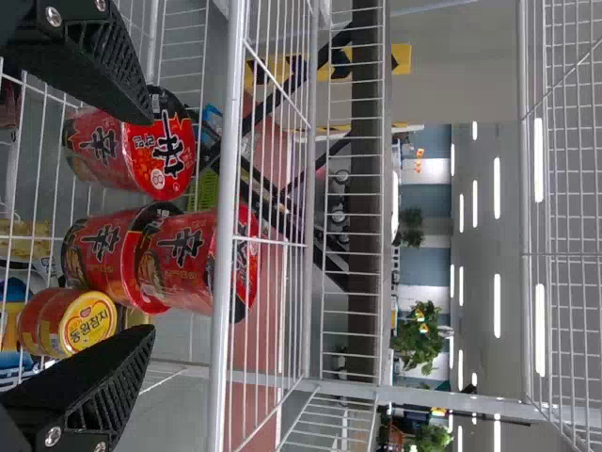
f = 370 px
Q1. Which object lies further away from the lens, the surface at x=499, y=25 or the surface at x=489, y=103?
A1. The surface at x=489, y=103.

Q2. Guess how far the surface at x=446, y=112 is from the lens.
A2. 2.01 metres.

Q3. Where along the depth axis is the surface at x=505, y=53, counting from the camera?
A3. 1.43 metres.

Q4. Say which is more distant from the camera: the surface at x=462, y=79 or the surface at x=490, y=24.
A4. The surface at x=462, y=79.

